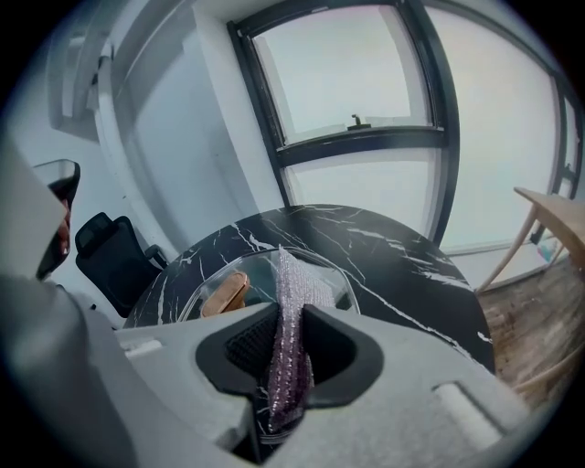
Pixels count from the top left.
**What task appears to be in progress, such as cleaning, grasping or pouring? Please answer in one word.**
Grasping

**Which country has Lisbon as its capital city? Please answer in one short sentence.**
Lisbon is the capital city of Portugal.

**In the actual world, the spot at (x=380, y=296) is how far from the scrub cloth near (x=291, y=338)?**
roughly 13.6 cm

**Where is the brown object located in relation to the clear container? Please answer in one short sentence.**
The brown object is in the clear container.

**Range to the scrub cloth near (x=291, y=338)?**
roughly 8.9 cm

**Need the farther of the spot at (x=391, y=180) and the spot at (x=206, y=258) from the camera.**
the spot at (x=391, y=180)

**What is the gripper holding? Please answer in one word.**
Cloth

